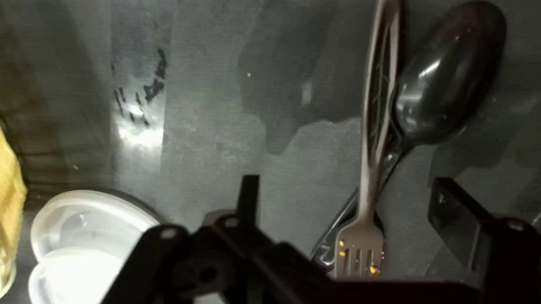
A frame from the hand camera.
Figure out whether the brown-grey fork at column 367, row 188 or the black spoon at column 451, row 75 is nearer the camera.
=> That's the black spoon.
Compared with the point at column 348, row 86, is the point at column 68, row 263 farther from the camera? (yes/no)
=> yes
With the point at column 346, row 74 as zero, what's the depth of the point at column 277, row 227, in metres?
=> The point at column 277, row 227 sits 0.051 m further back.
